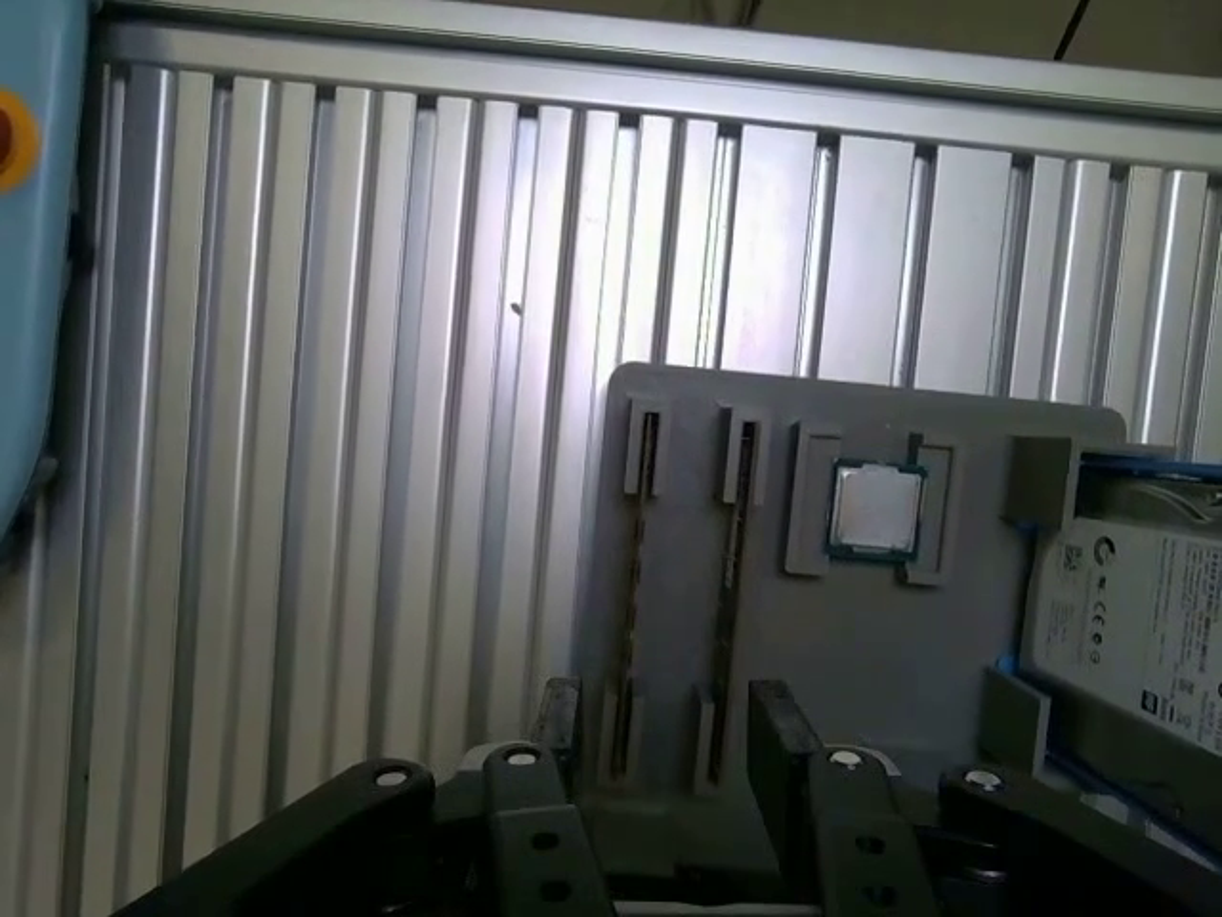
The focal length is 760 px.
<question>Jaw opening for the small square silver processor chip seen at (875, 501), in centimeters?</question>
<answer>3.3 cm</answer>
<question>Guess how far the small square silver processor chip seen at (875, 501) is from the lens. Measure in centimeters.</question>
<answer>28.3 cm</answer>
